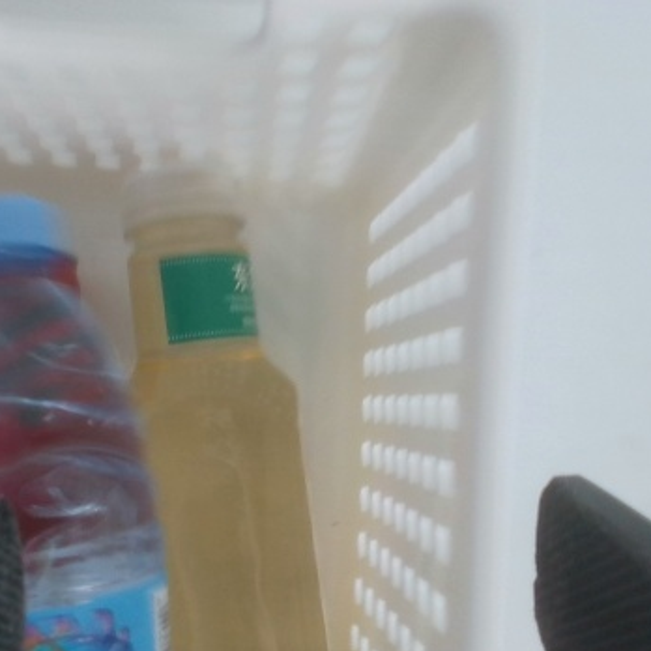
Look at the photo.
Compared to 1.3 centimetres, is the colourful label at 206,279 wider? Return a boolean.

true

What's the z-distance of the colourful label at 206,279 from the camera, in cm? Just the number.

26.0

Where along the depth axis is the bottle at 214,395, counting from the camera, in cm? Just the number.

25.8

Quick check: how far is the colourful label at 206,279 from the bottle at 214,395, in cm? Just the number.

3.6

